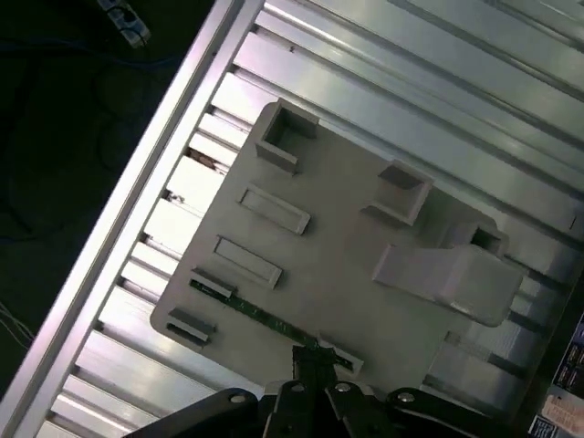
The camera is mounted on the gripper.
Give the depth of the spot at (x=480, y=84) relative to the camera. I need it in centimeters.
30.8 cm.
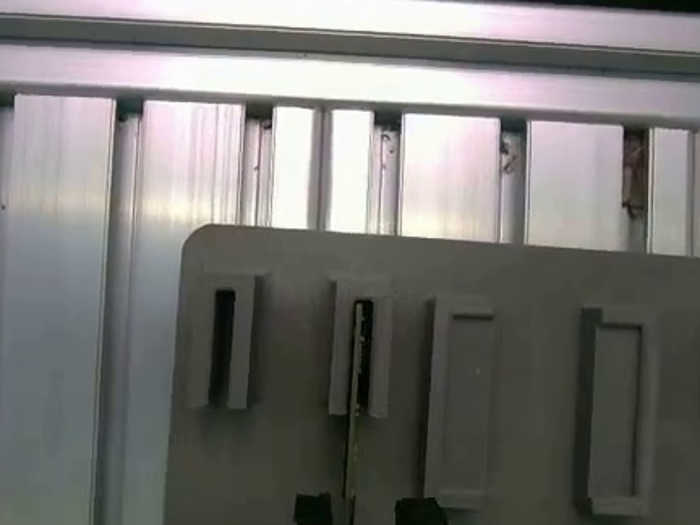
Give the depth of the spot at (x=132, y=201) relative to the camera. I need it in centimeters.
19.5 cm.
